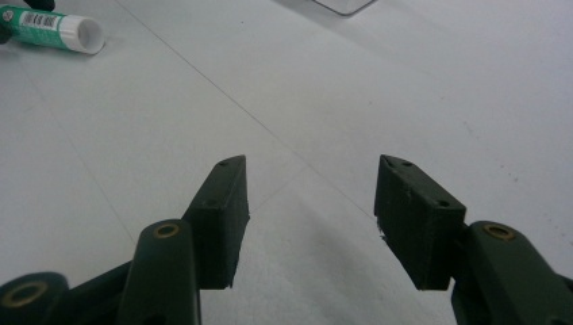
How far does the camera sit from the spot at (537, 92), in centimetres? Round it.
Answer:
19
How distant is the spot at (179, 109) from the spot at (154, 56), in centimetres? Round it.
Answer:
6
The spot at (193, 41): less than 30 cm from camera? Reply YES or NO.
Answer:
YES.
